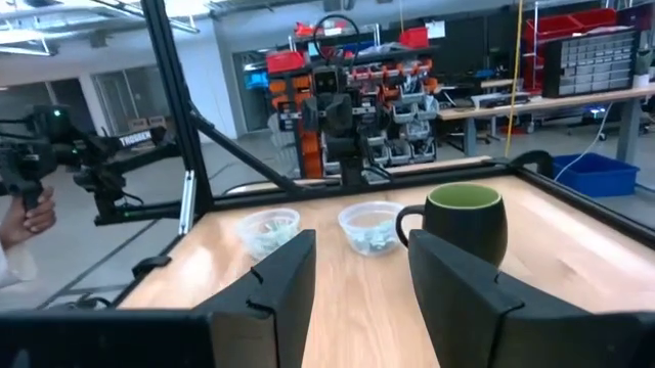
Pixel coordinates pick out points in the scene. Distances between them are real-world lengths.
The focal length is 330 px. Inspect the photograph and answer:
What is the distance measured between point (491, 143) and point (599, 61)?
1755 millimetres

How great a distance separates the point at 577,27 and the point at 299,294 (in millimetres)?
5079

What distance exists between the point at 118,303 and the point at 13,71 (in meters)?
6.444

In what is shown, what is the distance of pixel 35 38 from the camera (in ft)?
15.003

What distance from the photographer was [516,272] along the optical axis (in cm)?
41.1

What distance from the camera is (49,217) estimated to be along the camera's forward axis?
0.636m

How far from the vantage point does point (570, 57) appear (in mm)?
2143

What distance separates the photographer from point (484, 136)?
12.850ft

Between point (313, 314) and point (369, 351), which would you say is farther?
point (313, 314)

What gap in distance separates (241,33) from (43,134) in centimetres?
491.1

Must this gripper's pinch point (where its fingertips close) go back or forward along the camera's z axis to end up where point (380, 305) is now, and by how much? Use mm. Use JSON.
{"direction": "forward", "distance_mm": 282}

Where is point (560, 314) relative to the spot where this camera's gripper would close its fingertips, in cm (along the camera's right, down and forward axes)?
(2.9, 0.3, -5.3)

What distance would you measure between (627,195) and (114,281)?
11.768 ft

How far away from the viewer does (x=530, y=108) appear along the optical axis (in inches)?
81.86

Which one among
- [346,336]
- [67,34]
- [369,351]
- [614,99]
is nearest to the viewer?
[369,351]

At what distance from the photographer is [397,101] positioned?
213.9 centimetres

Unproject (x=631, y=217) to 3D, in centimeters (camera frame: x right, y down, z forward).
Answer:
(43.0, 4.5, 46.6)

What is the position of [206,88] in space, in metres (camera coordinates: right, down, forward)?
(-1.944, -1.542, 5.211)

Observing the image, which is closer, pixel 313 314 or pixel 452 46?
pixel 313 314

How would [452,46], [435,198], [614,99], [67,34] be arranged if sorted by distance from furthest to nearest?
[67,34] → [452,46] → [614,99] → [435,198]

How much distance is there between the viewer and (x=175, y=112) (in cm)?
71.4

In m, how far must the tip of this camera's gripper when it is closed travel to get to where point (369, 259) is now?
0.395

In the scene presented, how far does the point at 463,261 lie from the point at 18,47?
6.729 metres

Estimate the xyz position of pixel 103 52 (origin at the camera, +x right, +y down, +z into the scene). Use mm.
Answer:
(-3319, -1965, 4826)

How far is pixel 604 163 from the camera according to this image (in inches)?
95.45

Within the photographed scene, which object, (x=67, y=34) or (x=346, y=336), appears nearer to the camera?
(x=346, y=336)

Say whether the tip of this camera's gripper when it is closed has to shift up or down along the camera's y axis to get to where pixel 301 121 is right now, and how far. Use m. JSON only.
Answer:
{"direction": "up", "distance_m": 0.136}
